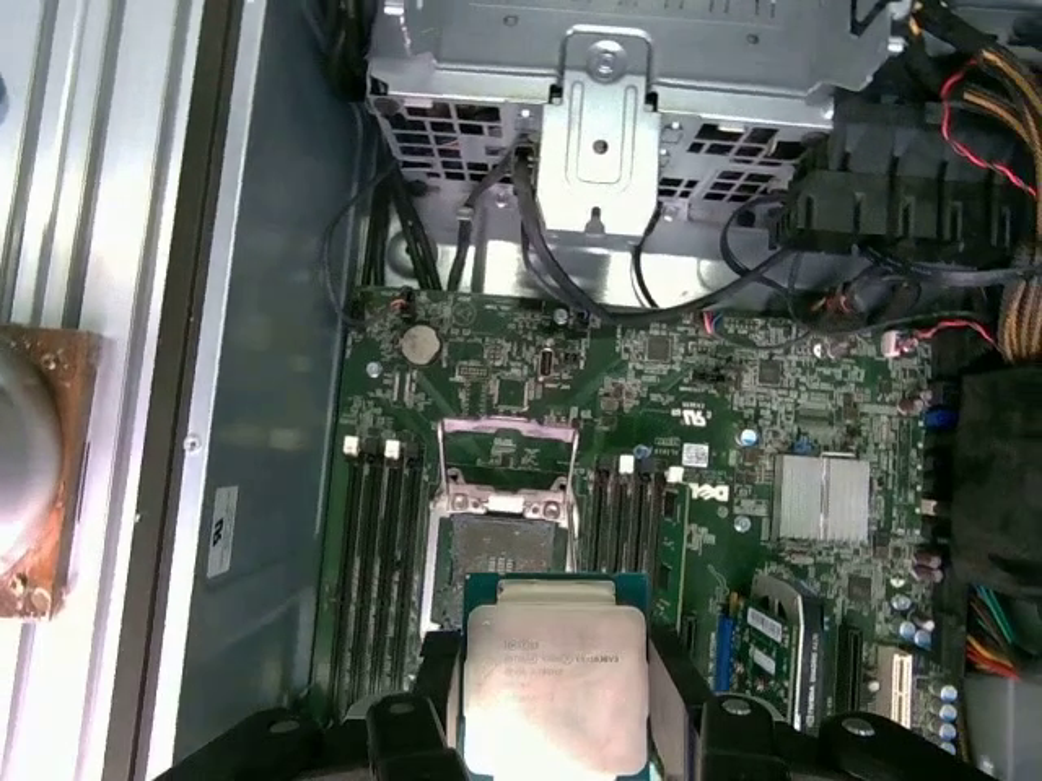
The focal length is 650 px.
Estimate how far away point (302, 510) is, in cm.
30.0
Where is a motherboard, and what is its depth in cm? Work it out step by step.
Location: (500, 448)
Edge pixels: (330, 499), (919, 527)
Size in the image = sqrt((919 - 330)^2 + (527 - 499)^2) = 590 px
True size: about 30.0 cm
Depth = focal length * true size / size in the image = 650 * 30.0 / 590 = 33.1 cm
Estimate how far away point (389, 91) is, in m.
0.265
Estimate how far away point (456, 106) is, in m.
0.272
